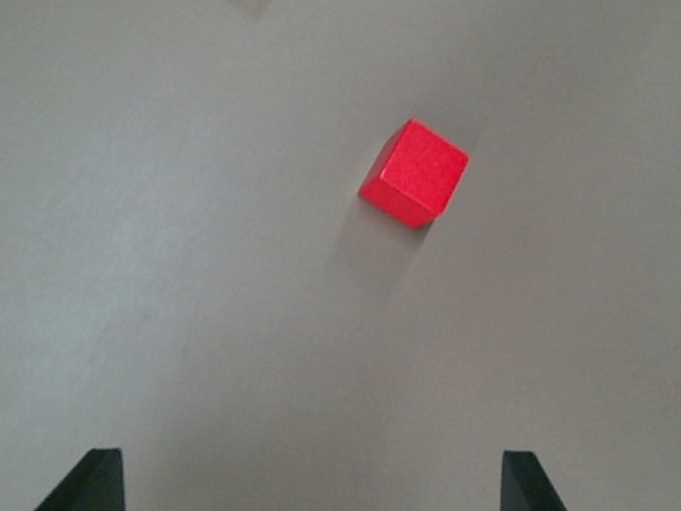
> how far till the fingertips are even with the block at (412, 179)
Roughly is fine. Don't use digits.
Twenty-six centimetres
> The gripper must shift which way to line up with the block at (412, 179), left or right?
Right
